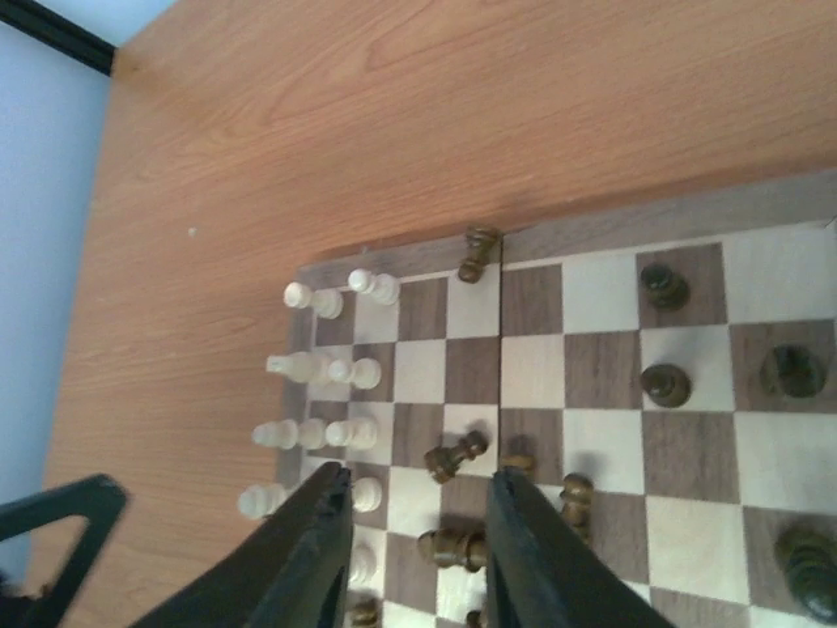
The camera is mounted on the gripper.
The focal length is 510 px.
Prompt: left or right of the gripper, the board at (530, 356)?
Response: right

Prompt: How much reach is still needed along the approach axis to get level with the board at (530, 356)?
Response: around 11.7 cm

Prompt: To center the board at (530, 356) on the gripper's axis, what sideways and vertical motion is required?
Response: right: 4.5 cm; down: 4.6 cm

